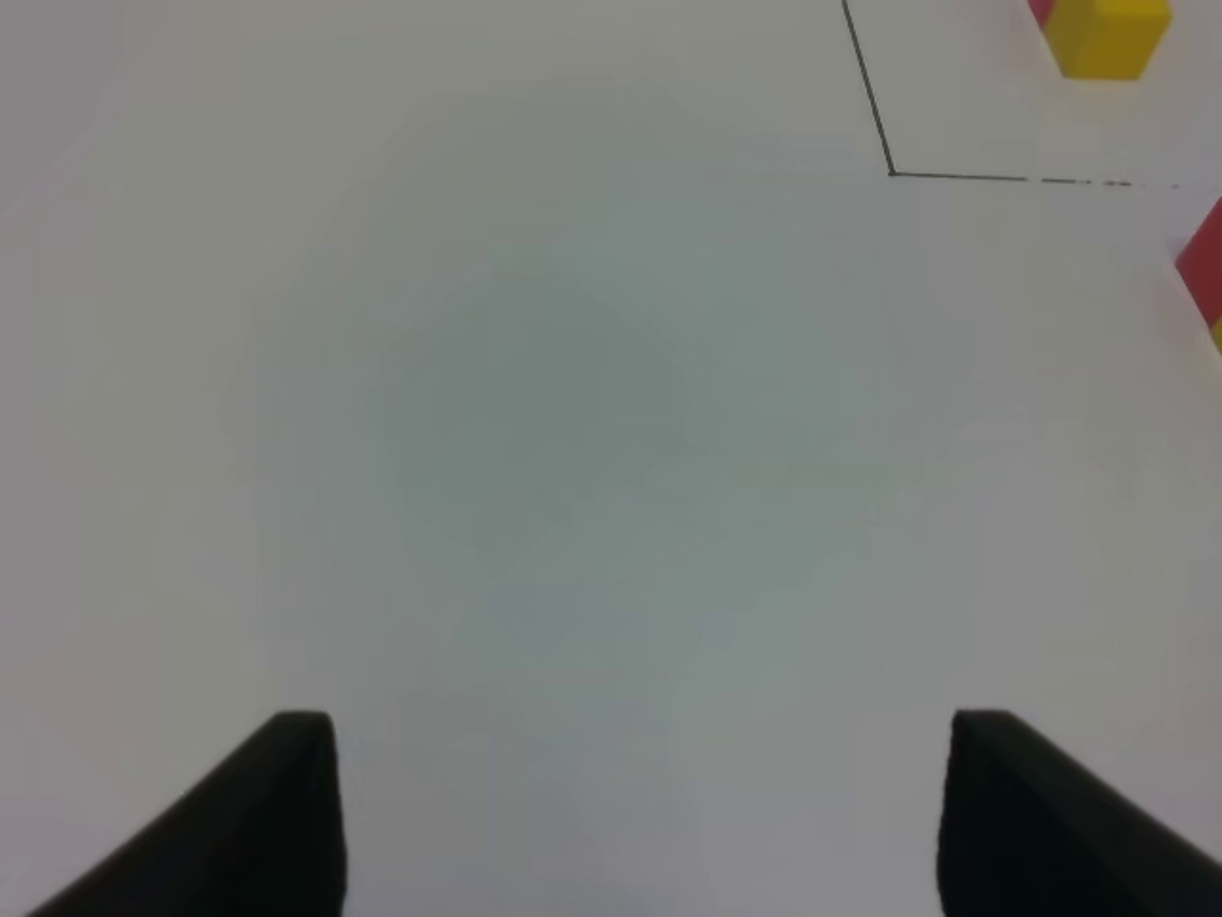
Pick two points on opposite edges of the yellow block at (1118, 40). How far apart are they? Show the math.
Real size ≈ 4.9 cm
Edges: (1047, 40), (1159, 40)
Size in the image = 1159 − 1047 = 112 px
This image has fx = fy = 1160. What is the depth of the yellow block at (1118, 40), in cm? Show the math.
Distance from the camera = focal length × real size / size in the image = 1160 × 4.9 / 112 = 50.8 cm
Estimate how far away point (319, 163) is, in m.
0.467
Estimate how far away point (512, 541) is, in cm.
35.5
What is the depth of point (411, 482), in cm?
36.8
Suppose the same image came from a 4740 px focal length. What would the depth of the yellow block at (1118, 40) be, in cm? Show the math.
Distance from the camera = focal length × real size / size in the image = 4740 × 4.9 / 112 = 207.4 cm
